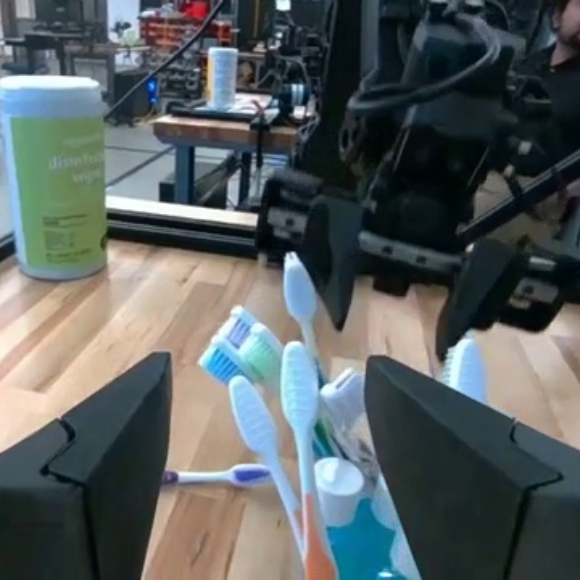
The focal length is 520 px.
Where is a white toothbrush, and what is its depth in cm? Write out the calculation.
Pixel: (253, 418)
Edge pixels: (237, 378), (302, 541)
Span in the image = sqrt((302 - 237)^2 + (541 - 378)^2) = 175 px
Physical span ≈ 6.6 cm
Depth = focal length * physical span / span in the image = 520 * 6.6 / 175 = 19.6 cm
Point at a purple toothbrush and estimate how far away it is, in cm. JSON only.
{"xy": [245, 476], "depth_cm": 35.4}
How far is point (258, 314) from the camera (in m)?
0.55
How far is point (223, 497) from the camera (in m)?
0.34
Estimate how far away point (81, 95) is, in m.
0.53
